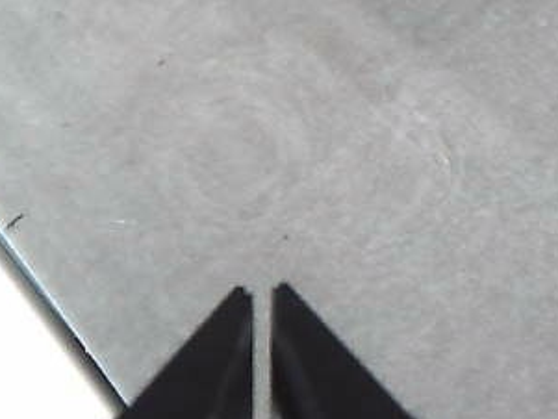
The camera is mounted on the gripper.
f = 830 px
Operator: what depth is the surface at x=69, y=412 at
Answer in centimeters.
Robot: 32.4 cm.
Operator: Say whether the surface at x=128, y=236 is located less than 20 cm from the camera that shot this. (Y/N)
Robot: N.
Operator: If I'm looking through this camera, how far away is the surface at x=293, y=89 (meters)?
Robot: 0.338 m.
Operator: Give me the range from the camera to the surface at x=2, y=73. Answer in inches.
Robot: 14.8 in.
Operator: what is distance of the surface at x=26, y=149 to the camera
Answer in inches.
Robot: 14.2 in.
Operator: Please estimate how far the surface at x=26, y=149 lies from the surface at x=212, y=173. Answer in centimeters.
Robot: 8.7 cm.
